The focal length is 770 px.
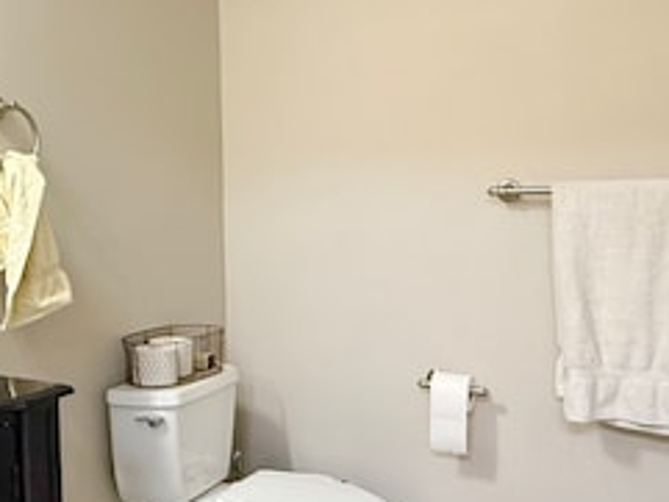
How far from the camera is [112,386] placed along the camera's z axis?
213cm

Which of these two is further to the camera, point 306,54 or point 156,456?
point 306,54

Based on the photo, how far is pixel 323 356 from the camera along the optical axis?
8.32 ft

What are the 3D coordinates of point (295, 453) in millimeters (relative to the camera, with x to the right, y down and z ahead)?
(-147, 646, 2598)

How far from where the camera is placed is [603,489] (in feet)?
7.52

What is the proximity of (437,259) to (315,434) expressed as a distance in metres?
0.70

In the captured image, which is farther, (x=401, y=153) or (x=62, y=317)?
(x=401, y=153)

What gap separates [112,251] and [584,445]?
4.55ft

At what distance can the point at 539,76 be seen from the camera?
2.22 m

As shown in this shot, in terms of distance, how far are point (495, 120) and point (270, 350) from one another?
1022mm

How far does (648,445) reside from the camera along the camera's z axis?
2234mm

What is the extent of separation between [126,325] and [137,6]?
36.7 inches

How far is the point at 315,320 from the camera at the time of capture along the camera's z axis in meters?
2.53

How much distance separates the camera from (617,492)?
2.28m

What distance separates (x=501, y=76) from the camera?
88.9 inches

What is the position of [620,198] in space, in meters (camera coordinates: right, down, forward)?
(0.71, -0.15, 2.13)

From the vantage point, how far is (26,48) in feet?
5.80

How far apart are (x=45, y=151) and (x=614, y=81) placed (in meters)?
1.50

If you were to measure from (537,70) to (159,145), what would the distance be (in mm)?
1098

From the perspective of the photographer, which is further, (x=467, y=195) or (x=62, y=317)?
(x=467, y=195)

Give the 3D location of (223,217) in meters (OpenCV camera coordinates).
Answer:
(-0.39, -0.12, 2.62)
